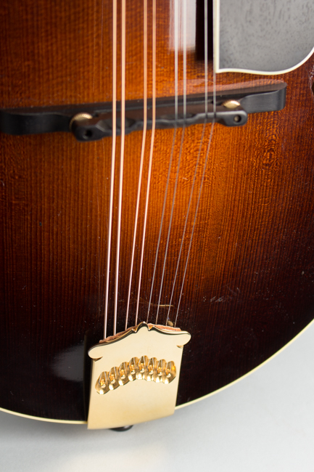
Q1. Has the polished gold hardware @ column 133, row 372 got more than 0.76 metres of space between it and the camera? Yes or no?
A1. No.

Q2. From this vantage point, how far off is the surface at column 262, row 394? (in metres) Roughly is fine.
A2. Approximately 0.43 metres.

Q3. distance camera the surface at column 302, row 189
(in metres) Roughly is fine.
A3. Approximately 0.36 metres.

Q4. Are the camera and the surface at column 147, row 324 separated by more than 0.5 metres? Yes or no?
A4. No.

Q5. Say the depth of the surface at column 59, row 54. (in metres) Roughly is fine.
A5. Approximately 0.30 metres.

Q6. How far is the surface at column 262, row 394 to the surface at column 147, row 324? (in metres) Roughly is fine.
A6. Approximately 0.11 metres.

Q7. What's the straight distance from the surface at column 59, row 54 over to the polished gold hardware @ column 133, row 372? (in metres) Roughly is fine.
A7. Approximately 0.14 metres.

